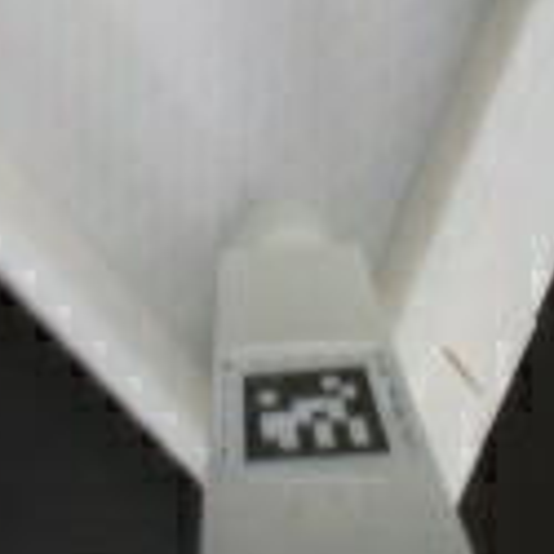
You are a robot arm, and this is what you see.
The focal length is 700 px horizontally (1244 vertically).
Which is nearer to the camera, would you say: point (281, 237) or point (542, 467)?
point (281, 237)
Say whether point (392, 210) is located less than 0.1 meters from the camera that shot this.
no
Which one is deeper in the image, point (188, 405) or point (498, 449)?
point (498, 449)
Is point (436, 121) less than 0.35 meters from the camera?
yes
